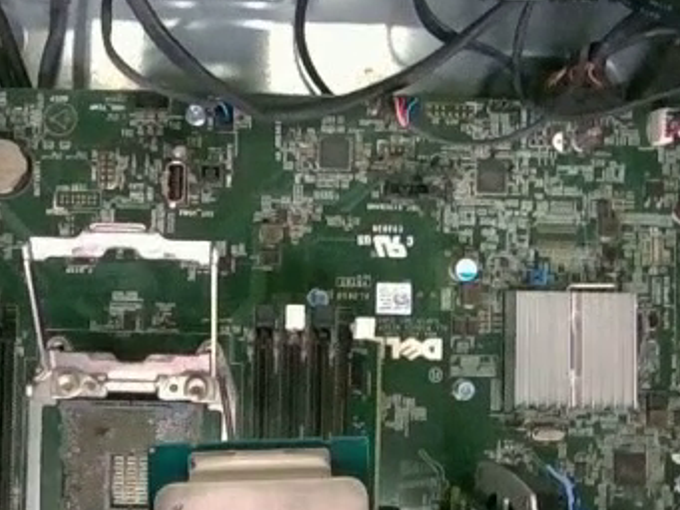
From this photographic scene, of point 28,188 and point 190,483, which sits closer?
point 190,483

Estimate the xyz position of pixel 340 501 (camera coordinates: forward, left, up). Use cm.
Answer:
(16.2, 0.0, -5.0)

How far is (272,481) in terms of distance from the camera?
161 millimetres

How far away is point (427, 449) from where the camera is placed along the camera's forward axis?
0.972 feet

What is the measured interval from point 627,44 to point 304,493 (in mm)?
215

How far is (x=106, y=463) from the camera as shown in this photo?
0.907 feet

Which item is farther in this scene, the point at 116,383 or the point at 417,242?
the point at 417,242

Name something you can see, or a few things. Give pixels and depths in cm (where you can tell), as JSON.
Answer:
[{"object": "silver heatsink", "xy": [573, 345], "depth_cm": 29.6}, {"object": "cpu cover", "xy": [120, 246]}]

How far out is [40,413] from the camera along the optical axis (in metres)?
0.274

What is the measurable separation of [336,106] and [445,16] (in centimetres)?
6.5

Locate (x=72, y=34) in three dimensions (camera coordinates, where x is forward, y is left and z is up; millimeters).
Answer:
(298, 104, 87)

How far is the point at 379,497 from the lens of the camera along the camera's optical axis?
0.293m

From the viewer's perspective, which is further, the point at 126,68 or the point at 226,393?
the point at 226,393

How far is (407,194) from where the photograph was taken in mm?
295

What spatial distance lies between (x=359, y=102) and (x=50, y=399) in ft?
0.507

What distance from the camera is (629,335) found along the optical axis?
0.298 metres

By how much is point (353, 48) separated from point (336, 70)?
1.1 cm

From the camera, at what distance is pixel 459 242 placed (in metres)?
0.301
